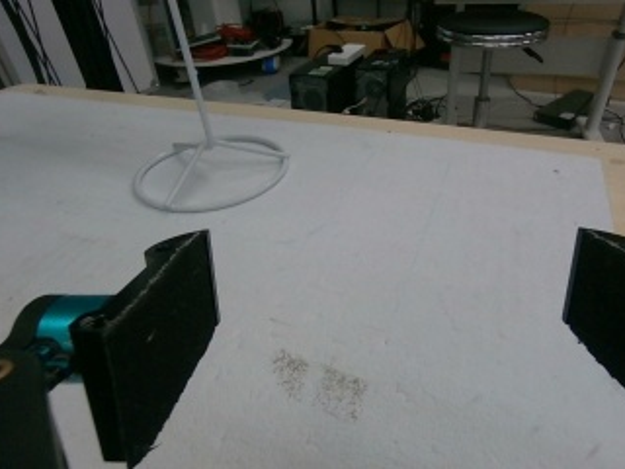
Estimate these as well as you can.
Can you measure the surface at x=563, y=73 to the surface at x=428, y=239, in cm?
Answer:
About 222.5 centimeters, straight-line.
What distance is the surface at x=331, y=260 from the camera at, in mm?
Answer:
Its depth is about 278 millimeters.
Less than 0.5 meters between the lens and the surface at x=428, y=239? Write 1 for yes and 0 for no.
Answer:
1
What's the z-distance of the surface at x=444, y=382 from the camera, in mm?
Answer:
Somewhere near 198 millimeters.
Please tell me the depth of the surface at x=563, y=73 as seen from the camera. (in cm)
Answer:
Its depth is about 200.3 centimeters.
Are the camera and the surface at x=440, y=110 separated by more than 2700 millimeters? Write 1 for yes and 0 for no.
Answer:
0
